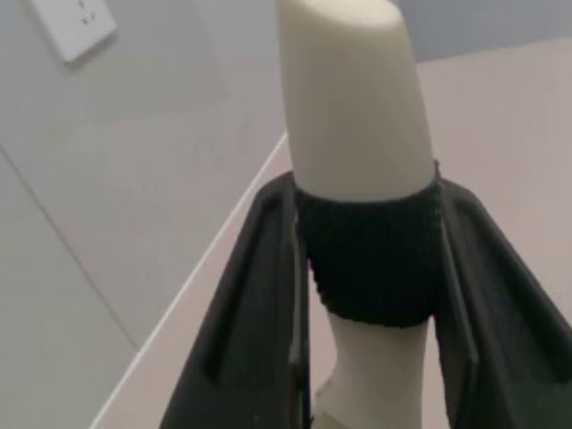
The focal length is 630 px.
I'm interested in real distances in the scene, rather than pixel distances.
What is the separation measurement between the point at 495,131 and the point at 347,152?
0.75 meters

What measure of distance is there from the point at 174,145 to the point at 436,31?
165.0 cm

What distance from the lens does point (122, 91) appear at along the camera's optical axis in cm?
64.8

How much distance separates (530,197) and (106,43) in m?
0.47

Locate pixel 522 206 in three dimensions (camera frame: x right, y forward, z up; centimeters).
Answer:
(25.1, 65.5, 0.8)

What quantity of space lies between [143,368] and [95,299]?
98 millimetres

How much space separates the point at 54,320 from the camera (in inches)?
21.83

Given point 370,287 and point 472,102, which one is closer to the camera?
point 370,287

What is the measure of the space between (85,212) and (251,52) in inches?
15.62

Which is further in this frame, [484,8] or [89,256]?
[484,8]

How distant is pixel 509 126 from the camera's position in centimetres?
79.2

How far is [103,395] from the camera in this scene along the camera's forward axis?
59.7cm

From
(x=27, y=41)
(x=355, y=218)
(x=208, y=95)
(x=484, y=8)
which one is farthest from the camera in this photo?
(x=484, y=8)

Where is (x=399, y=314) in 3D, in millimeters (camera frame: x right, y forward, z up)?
(19, 103, -17)

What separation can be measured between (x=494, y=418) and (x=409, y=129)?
0.04 metres

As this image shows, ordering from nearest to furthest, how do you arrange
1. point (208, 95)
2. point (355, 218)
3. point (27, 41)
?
point (355, 218), point (27, 41), point (208, 95)

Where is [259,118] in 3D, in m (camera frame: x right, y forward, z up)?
(-0.038, 0.903, 0.136)

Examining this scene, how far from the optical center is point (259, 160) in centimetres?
89.6

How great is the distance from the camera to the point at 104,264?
61.0 centimetres

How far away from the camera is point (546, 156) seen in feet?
2.34

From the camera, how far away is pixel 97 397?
1.943ft

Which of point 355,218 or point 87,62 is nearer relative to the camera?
point 355,218

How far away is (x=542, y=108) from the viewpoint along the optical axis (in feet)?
2.62
